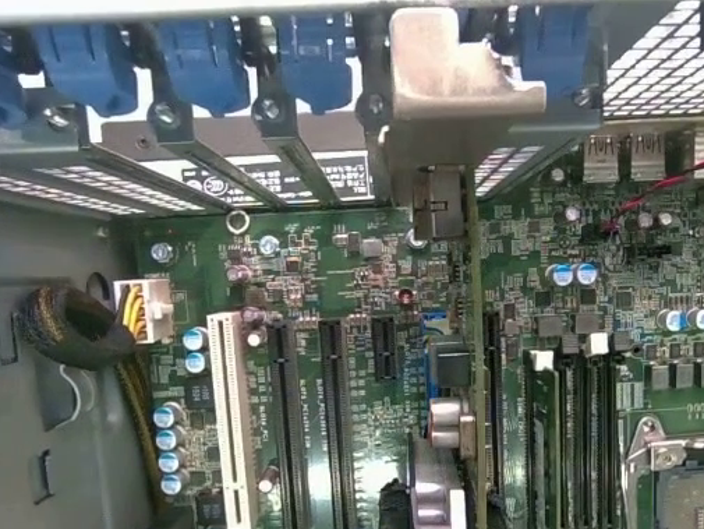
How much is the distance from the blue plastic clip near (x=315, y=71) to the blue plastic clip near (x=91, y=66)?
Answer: approx 3.8 centimeters
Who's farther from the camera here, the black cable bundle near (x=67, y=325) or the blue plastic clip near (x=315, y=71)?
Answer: The black cable bundle is further away.
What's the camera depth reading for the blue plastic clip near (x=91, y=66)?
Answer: 9.2 centimeters or so.
